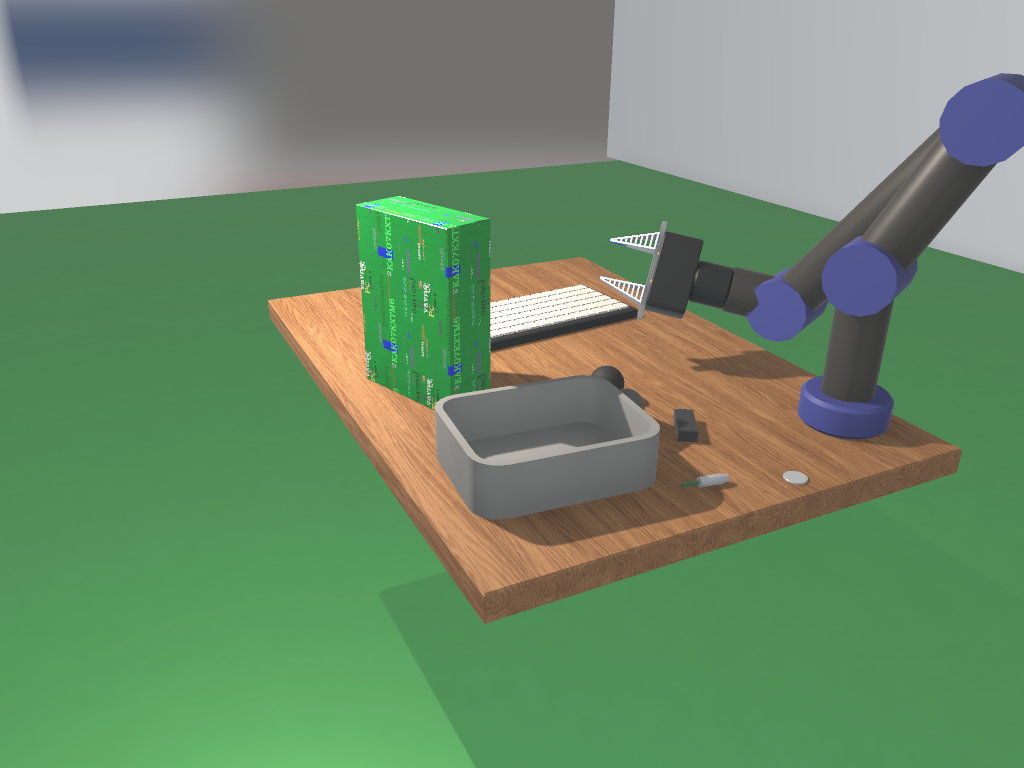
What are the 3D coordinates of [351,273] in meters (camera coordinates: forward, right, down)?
(3.671, -0.677, -0.466)

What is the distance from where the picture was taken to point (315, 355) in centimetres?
109.9

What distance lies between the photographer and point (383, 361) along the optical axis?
100.1 centimetres

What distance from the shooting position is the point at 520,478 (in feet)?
2.48

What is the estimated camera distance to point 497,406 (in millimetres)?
887

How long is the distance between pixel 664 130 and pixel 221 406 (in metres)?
4.00

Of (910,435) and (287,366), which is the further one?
(287,366)

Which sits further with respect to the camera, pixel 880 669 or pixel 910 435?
pixel 880 669

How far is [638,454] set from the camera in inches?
31.27

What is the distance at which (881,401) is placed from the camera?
2.992ft

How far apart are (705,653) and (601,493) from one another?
36.90 inches

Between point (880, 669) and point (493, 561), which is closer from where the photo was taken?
point (493, 561)

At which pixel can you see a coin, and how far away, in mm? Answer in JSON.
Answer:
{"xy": [795, 477], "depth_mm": 833}

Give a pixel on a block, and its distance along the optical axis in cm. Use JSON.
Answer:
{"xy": [685, 425], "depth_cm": 90.4}

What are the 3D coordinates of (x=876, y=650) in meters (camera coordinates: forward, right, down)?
(1.613, 0.675, 0.493)

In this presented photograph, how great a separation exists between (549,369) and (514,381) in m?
0.06

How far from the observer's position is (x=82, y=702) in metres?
1.48

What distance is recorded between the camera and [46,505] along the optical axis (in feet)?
6.66

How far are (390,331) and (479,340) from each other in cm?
10.7
